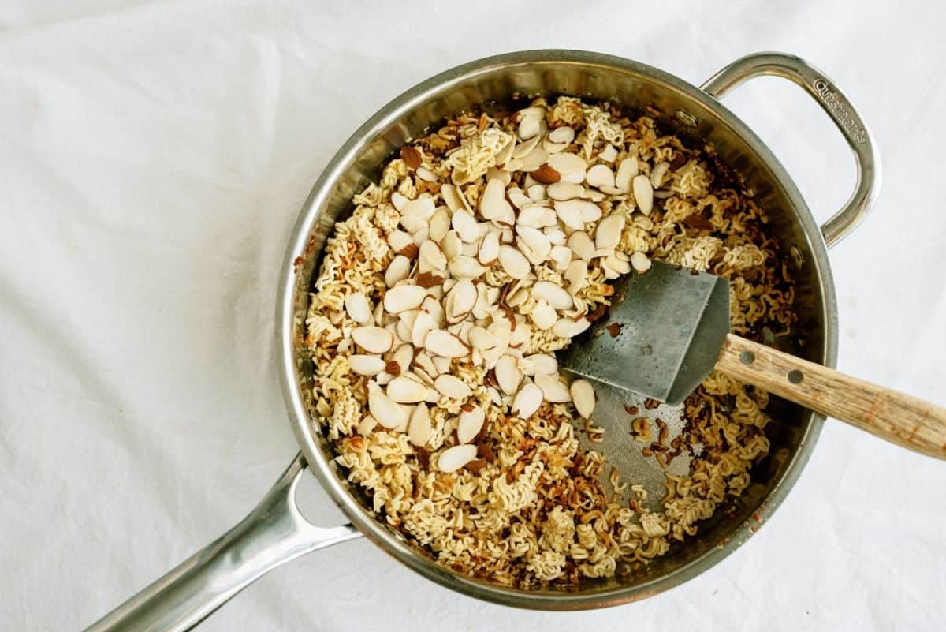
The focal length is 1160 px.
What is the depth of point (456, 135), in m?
0.645
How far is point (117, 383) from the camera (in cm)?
68.4
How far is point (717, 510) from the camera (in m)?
0.642
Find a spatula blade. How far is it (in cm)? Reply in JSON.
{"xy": [657, 333], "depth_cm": 63.3}
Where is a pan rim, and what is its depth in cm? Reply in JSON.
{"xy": [302, 413], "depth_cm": 59.3}
